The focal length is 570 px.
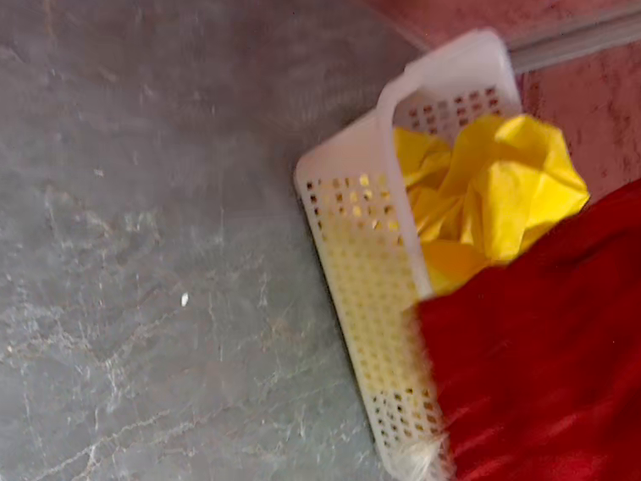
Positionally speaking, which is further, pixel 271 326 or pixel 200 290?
pixel 271 326

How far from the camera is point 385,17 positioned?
637 mm

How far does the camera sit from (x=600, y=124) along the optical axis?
74.4cm

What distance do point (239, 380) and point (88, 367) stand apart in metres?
0.13

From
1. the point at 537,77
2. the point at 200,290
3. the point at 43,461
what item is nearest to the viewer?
the point at 43,461

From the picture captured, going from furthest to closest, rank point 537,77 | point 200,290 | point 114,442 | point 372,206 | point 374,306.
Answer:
1. point 537,77
2. point 374,306
3. point 372,206
4. point 200,290
5. point 114,442

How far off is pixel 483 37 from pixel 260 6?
0.20m

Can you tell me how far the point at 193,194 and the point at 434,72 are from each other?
8.13 inches

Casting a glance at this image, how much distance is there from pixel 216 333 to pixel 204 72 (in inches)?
6.82

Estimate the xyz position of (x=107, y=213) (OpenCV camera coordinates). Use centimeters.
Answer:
(-12.7, -1.5, 32.0)

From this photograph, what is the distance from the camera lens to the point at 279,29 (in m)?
0.48

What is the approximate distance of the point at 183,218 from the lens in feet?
1.22

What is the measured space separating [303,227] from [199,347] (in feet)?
0.49

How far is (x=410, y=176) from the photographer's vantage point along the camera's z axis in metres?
0.56

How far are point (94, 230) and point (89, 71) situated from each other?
0.296 feet

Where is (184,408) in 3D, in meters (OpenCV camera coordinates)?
(-0.089, 0.101, 0.360)

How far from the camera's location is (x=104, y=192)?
31.9cm

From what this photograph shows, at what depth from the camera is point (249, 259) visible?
0.42 metres

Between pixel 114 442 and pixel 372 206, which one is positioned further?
pixel 372 206

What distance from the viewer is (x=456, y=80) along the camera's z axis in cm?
58.4

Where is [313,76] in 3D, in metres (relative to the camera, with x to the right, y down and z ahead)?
(-0.011, -0.136, 0.514)

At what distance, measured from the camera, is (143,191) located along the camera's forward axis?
344 millimetres

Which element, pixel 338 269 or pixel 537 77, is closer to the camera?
pixel 338 269
